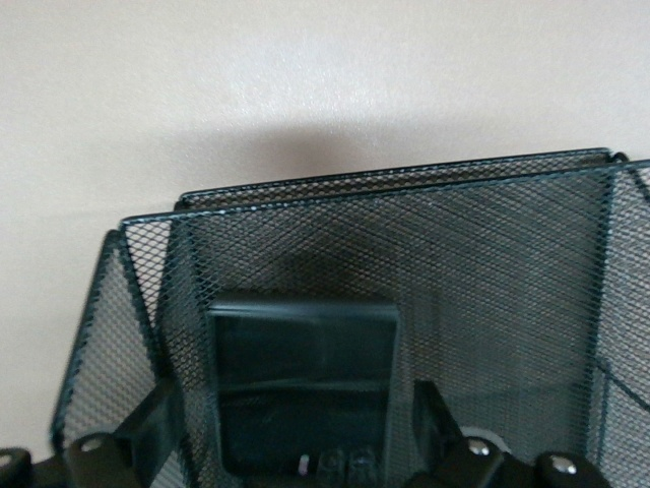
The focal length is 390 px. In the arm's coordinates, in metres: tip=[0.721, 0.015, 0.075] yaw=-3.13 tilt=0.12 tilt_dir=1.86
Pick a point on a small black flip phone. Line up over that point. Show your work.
Small black flip phone: pixel (304, 376)
Going straight down, the gripper lands at: (301, 385)
Gap right in the picture ≈ 0.001 m
Gap up in the picture ≈ 0.004 m
Picture right, in the arm's axes = (cos(yaw), sin(yaw)) = (cos(-3.13), sin(-3.13)) = (-1.000, -0.012)
Picture up, in the arm's axes = (-sin(yaw), cos(yaw)) = (0.012, -1.000)
Move = gap right × picture right + gap up × picture up = 0.001 × (-1.000, -0.012) + 0.004 × (0.012, -1.000) = (-0.001, -0.004) m
Goal = tip + move = (0.721, 0.015) + (-0.001, -0.004) = (0.720, 0.011) m
Distance to move = √((-0.001)² + (-0.004)²) = 0.004 m
Lined up already (within 0.02 m)? 0.004 < 0.02, so yes
